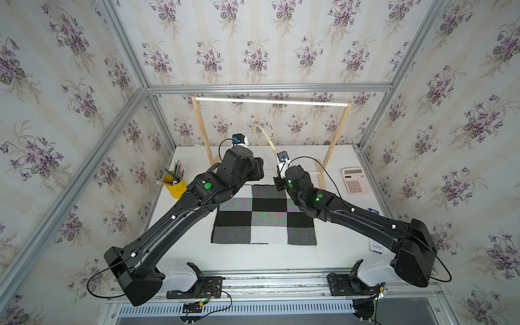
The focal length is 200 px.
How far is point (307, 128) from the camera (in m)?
1.19
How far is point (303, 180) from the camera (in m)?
0.55
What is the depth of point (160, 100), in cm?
104.0
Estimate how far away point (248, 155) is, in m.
0.48
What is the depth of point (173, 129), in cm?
118.0
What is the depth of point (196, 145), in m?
1.25
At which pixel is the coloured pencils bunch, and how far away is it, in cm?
(176, 178), 95.7 cm
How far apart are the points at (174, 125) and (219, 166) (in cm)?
82.2
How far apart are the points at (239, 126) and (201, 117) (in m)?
0.36
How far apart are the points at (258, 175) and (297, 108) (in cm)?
63.8
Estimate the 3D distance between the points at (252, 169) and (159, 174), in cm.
75.4
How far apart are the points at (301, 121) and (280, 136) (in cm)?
16.3
